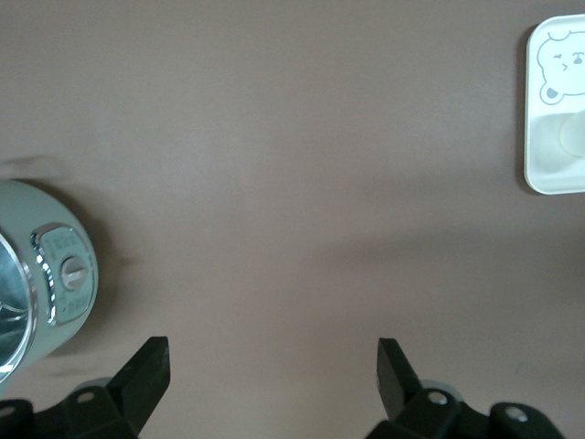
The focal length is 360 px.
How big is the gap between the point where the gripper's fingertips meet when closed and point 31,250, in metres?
0.350

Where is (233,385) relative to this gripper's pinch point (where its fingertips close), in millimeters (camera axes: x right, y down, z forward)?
(-83, 181, 366)

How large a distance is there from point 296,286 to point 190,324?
0.544ft

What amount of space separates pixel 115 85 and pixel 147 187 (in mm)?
141

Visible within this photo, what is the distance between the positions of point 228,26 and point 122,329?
450 mm

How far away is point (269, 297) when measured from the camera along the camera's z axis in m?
0.509

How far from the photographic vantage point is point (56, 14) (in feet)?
1.497

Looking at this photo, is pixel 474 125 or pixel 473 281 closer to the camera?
pixel 474 125

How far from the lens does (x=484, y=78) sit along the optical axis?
0.460 m

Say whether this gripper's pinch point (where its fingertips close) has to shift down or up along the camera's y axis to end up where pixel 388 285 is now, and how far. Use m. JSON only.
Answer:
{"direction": "down", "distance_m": 0.026}

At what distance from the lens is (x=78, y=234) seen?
0.445 metres

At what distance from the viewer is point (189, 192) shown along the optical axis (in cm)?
48.8

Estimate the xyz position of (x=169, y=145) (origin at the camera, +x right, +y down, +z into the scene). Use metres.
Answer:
(-0.171, -0.105, 0.479)

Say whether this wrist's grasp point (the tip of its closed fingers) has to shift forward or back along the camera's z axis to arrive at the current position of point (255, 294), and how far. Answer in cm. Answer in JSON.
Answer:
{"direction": "forward", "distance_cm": 34.4}

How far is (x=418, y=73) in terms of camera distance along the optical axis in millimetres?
461

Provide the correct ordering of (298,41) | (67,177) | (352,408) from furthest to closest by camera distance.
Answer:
1. (352,408)
2. (67,177)
3. (298,41)

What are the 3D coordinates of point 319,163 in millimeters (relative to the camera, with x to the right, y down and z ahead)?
(32, -81, 479)

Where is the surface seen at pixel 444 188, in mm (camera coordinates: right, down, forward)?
(204, -47, 482)

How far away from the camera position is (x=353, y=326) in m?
0.513

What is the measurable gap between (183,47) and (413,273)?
436mm

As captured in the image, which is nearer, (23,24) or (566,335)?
(23,24)

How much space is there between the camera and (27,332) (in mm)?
379

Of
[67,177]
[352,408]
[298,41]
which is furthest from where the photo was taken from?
[352,408]

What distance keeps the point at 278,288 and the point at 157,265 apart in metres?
0.175

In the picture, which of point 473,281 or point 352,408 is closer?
point 473,281

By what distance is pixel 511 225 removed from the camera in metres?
0.487

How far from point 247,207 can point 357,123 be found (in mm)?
187
